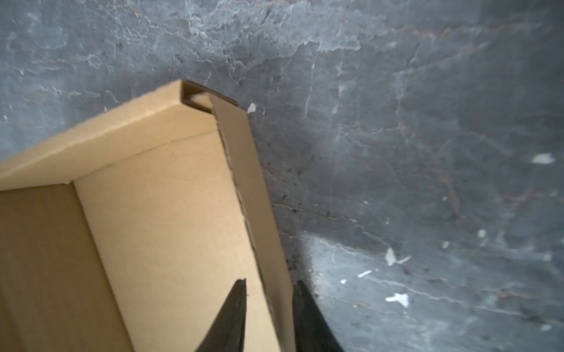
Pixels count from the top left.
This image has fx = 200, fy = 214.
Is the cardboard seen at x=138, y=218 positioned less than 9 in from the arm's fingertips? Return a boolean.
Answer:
true
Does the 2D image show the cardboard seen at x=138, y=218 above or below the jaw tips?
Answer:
above
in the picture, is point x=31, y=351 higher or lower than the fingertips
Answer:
lower
